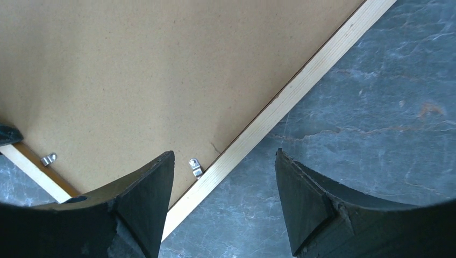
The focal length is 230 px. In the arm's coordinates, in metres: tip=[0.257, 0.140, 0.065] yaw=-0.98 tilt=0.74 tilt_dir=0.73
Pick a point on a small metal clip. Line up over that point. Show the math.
Small metal clip: at (193, 162)
Spot straight below the gripper: (232, 141)
Offset right in the picture ≈ -0.034 m
Offset up in the picture ≈ -0.020 m
Picture right, in the arm's axes = (cos(yaw), sin(yaw)) = (cos(-0.98), sin(-0.98)) = (0.557, -0.830)
Picture up, in the arm's axes = (-sin(yaw), cos(yaw)) = (0.830, 0.557)
Move = offset right × picture right + offset up × picture up = -0.034 × (0.557, -0.830) + (-0.020) × (0.830, 0.557) = (-0.036, 0.017) m
New position = tip + move = (0.257, 0.140) + (-0.036, 0.017) = (0.221, 0.157) m
Length of the move = √((-0.036)² + 0.017²) = 0.040 m
Lined up before the move (within 0.02 m)? 0.040 ≥ 0.02, so no
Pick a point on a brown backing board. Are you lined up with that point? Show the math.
Brown backing board: at (136, 80)
Spot straight below the gripper: (232, 141)
Offset right in the picture ≈ -0.084 m
Offset up in the picture ≈ 0.051 m
Picture right, in the arm's axes = (cos(yaw), sin(yaw)) = (cos(-0.98), sin(-0.98)) = (0.557, -0.830)
Picture up, in the arm's axes = (-sin(yaw), cos(yaw)) = (0.830, 0.557)
Move = offset right × picture right + offset up × picture up = -0.084 × (0.557, -0.830) + 0.051 × (0.830, 0.557) = (-0.004, 0.098) m
New position = tip + move = (0.257, 0.140) + (-0.004, 0.098) = (0.253, 0.238) m
Length of the move = √((-0.004)² + 0.098²) = 0.098 m
Lined up (within 0.02 m)? 0.098 ≥ 0.02, so no
